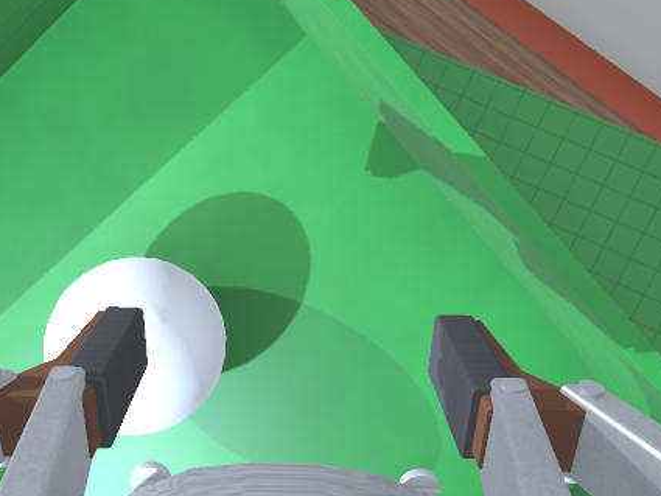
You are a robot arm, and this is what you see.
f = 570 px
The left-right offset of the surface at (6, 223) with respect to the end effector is 5 inches left.
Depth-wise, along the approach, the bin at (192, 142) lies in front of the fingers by 4 inches.
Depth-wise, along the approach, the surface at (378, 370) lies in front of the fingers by 3 inches.
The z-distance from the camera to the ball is 7 inches.
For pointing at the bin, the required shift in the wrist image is up.
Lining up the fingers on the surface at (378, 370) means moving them 1 inch right and 2 inches down.
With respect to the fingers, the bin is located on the left.
